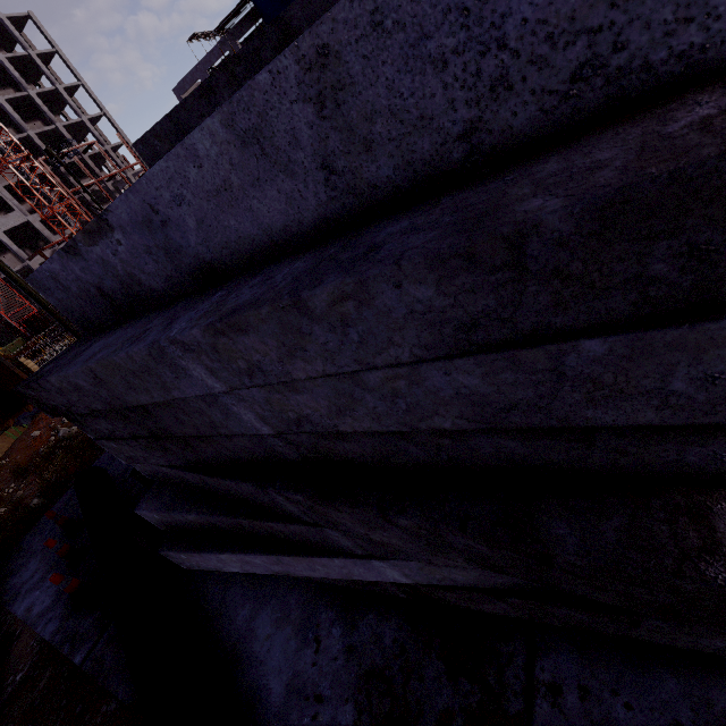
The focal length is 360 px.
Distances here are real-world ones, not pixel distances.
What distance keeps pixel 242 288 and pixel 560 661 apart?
8.27 ft

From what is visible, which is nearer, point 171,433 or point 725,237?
point 725,237

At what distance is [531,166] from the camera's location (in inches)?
34.8

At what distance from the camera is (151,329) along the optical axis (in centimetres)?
166

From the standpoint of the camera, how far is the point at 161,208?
1.60m

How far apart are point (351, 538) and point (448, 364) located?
1315mm

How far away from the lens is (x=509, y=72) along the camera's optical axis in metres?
0.86

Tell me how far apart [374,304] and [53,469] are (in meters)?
9.53

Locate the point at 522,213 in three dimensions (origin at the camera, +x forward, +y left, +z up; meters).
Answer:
(0.71, -0.31, 0.29)

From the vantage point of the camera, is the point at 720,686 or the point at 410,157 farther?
the point at 720,686

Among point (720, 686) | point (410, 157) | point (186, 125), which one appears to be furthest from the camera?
point (186, 125)

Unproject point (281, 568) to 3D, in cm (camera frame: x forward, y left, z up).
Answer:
(243, 54, -138)

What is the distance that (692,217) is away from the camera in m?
0.59

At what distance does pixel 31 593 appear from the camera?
4.86 meters

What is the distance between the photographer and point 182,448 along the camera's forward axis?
2.21m

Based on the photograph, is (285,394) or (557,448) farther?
(285,394)

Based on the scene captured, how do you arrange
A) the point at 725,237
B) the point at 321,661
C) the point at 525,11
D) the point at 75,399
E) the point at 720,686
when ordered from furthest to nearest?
1. the point at 321,661
2. the point at 75,399
3. the point at 720,686
4. the point at 525,11
5. the point at 725,237

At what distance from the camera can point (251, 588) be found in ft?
10.8

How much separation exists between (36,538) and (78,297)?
19.5 feet

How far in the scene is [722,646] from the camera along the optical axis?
148cm

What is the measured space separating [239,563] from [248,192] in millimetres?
2418

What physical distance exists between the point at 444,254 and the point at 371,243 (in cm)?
32

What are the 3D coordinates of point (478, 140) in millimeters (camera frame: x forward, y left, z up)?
(981, -311, 603)
